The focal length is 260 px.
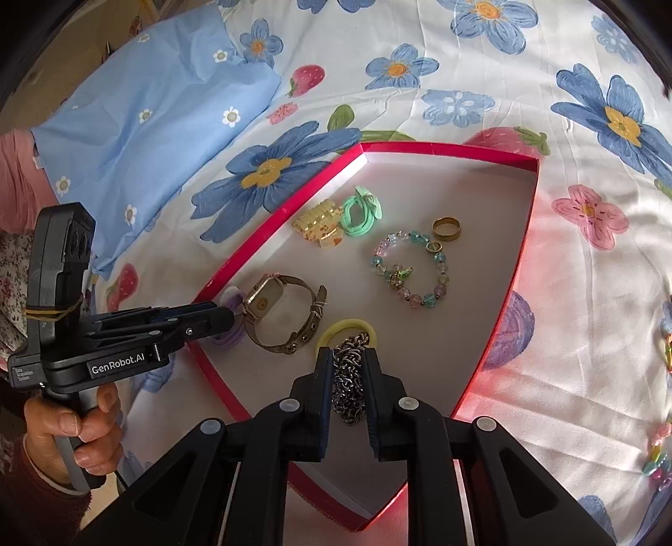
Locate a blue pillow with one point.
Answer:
(139, 122)

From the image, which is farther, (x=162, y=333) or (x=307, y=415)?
(x=162, y=333)

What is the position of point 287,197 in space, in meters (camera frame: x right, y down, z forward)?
(-0.062, -0.104, 0.280)

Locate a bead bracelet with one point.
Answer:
(408, 269)

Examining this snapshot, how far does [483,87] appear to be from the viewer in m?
0.278

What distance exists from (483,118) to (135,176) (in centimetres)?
66.7

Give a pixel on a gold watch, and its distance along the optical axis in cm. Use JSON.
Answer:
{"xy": [282, 311], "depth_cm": 19.1}

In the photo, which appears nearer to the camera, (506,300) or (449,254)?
(506,300)

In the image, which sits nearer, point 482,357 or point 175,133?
point 482,357

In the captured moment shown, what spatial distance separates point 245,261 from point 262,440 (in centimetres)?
19.7

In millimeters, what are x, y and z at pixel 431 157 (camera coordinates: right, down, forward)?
(96, -139, 238)

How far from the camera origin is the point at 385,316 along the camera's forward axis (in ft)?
0.517

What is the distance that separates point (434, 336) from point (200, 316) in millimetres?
147

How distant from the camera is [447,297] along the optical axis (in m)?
0.149

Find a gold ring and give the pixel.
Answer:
(446, 229)

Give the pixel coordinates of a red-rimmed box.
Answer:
[517, 261]

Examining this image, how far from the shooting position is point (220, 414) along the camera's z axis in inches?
5.38

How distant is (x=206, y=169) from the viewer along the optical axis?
458mm

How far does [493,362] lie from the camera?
11.5 cm

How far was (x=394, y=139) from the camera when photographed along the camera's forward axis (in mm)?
305

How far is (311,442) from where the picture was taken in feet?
0.218

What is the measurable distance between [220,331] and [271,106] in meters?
0.587

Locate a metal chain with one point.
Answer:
(349, 366)
